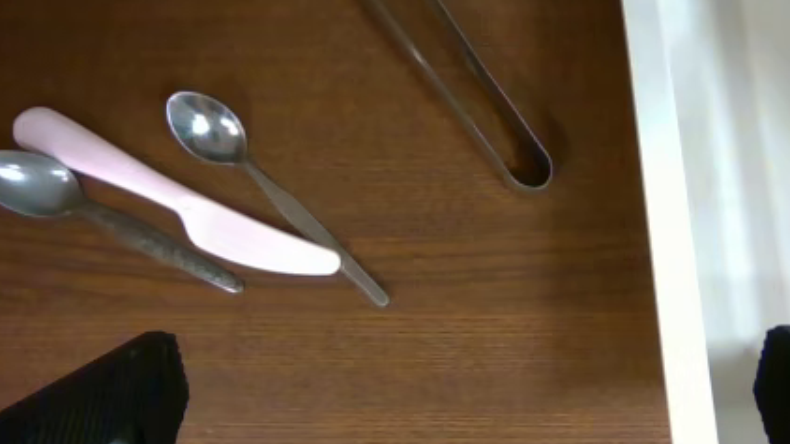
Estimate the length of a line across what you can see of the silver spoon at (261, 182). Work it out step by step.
True span: about 14.0 cm
Edge pixels: (173, 94), (384, 306)
Span in pixels = sqrt((384 - 173)^2 + (306 - 94)^2) = 299 px
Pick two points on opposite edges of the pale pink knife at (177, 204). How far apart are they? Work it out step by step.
True span: about 16.7 cm
Edge pixels: (16, 123), (317, 275)
Span in pixels = sqrt((317 - 16)^2 + (275 - 123)^2) = 337 px
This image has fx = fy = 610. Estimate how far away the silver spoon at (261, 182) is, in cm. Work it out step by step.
Distance = focal length * true span / span in pixels = 610 * 14.0 / 299 = 28.6 cm
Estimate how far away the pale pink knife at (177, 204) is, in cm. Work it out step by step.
Distance = focal length * true span / span in pixels = 610 * 16.7 / 337 = 30.2 cm
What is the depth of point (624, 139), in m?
0.305
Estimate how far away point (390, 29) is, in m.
0.315
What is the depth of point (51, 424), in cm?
6.7
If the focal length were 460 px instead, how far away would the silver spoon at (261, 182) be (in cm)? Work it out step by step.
Distance = focal length * true span / span in pixels = 460 * 14.0 / 299 = 21.5 cm
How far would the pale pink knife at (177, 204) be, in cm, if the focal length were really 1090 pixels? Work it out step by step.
Distance = focal length * true span / span in pixels = 1090 * 16.7 / 337 = 54.0 cm
